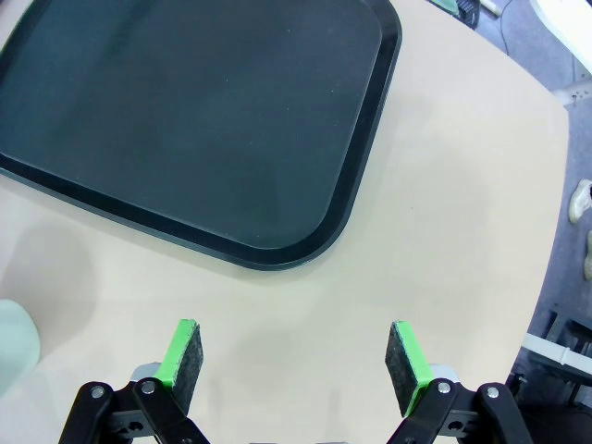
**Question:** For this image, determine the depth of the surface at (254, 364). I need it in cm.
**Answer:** ~24.4 cm

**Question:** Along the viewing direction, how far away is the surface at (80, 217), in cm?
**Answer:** ~22.0 cm

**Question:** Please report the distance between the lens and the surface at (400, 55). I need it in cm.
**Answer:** ~25.7 cm

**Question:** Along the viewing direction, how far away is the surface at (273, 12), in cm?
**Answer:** ~23.5 cm

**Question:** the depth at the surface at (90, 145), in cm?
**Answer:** ~21.6 cm

